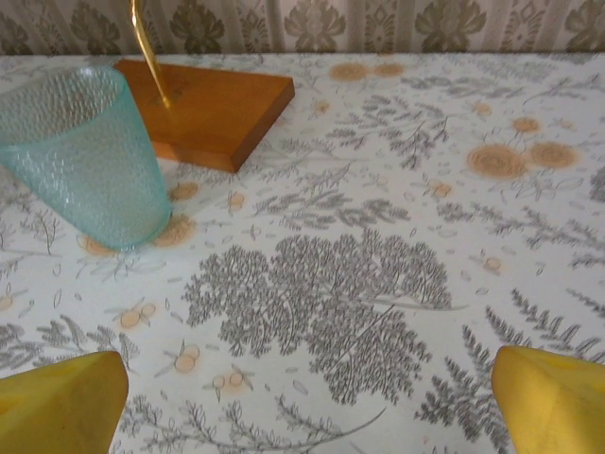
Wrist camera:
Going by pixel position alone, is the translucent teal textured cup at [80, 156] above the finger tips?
Yes
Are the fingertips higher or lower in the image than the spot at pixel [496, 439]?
Higher
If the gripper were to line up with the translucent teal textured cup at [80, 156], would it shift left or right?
Left
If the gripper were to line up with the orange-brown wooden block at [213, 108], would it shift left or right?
Left
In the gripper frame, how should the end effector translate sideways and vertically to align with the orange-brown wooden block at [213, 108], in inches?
3.2 inches left and 1.1 inches up
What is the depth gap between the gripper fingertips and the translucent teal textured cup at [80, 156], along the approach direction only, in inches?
~4.4 inches
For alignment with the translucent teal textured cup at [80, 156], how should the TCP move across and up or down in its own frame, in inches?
4.4 inches left and 1.0 inches up
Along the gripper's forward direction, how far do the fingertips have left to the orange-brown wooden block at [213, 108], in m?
~0.271 meters
